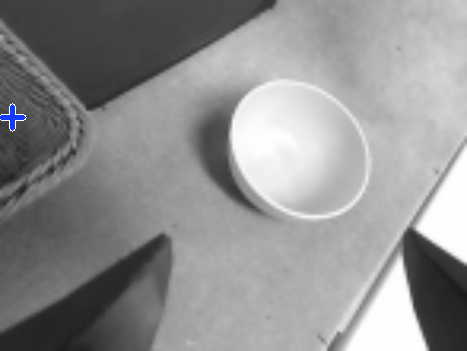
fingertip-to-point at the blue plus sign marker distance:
26 cm.
